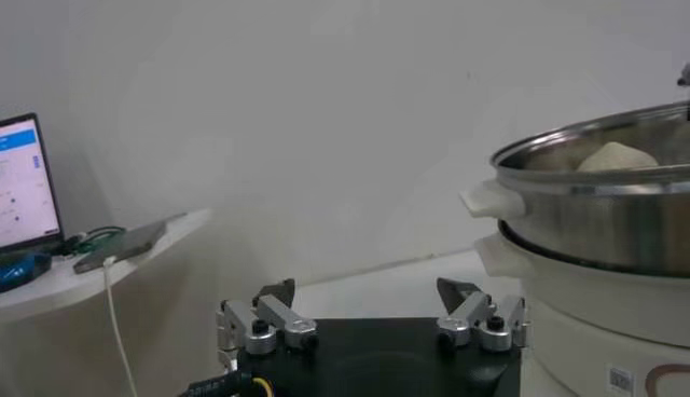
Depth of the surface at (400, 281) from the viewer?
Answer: The surface at (400, 281) sits about 652 millimetres away.
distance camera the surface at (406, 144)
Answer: Its depth is about 660 millimetres.
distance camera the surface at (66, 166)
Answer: The camera is 733 millimetres from the surface at (66, 166).
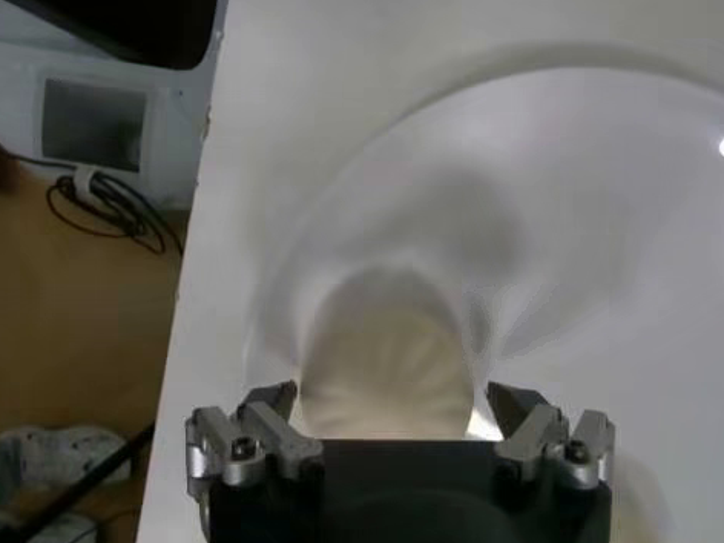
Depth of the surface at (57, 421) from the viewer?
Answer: The surface at (57, 421) sits about 1058 millimetres away.
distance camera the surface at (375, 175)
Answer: Its depth is about 234 millimetres.
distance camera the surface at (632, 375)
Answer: The camera is 248 millimetres from the surface at (632, 375).
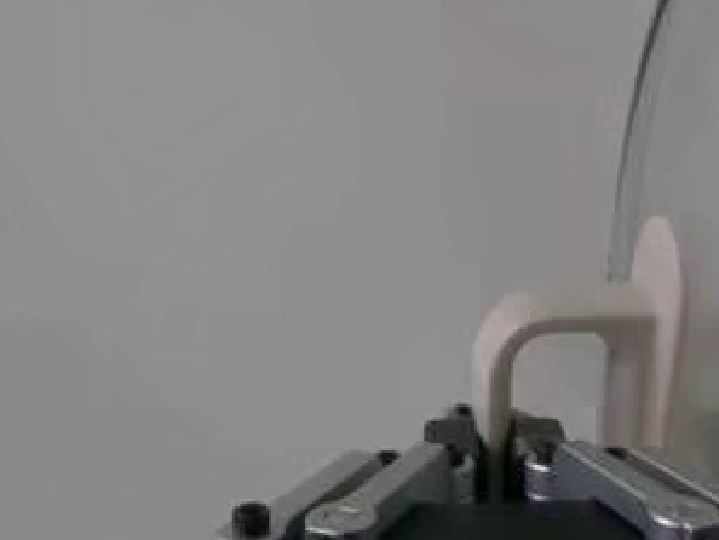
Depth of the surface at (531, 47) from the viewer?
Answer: The surface at (531, 47) sits about 591 millimetres away.
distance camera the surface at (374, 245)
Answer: Its depth is about 682 millimetres.
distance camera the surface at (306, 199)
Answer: The camera is 673 millimetres from the surface at (306, 199).
